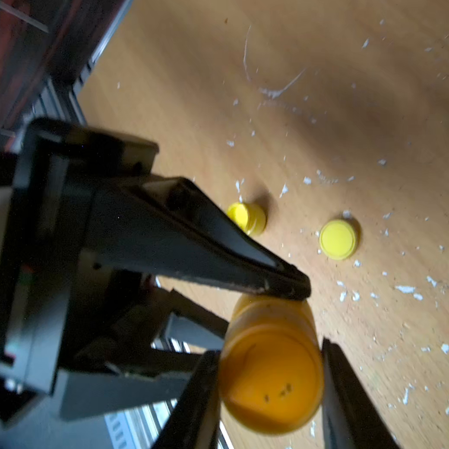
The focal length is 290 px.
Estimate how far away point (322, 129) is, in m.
0.281
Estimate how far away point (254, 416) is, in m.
0.081
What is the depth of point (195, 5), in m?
0.387
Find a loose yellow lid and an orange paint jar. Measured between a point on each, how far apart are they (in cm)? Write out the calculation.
Loose yellow lid: at (339, 238), depth ~ 25.3 cm
Orange paint jar: at (270, 371), depth ~ 8.1 cm
Gap in the image plane ~ 6.7 cm
Depth gap = 25.3 - 8.1 = 17.2 cm
Total distance = sqrt(gap in the image plane**2 + depth gap**2) = sqrt(6.7**2 + 17.2**2) = 18.5 cm
